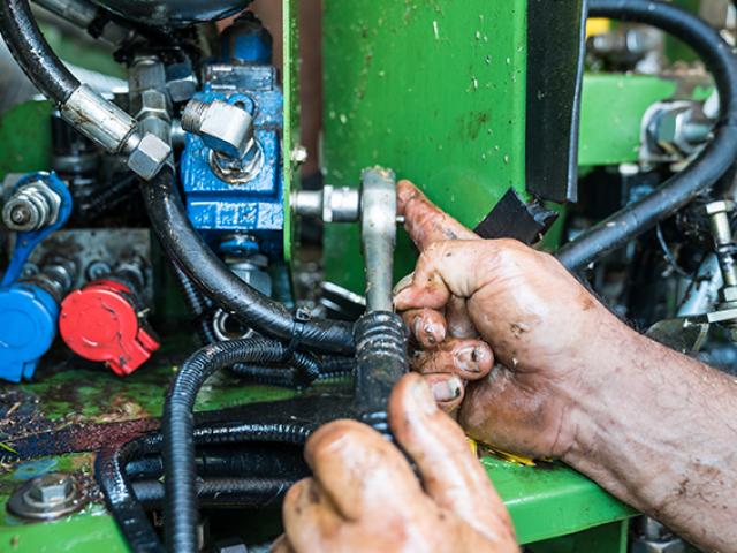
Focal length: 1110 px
- how wide would u say the red plastic cap located at <105, 327> is
Roughly is fine.
- I'd put it at 0.05 m.
- Set the gripper width for the blue painted component located at <267, 122>: how wide is it? Roughly is fine.
- Just about 0.06 m.
- So how far away from us is the red plastic cap located at <105, 327> in this picture? Roughly is fine.
- It's roughly 0.68 m from the lens.
- What distance separates the blue painted component located at <267, 122> from the camera? Roughly is fine.
- It's 0.68 m away.
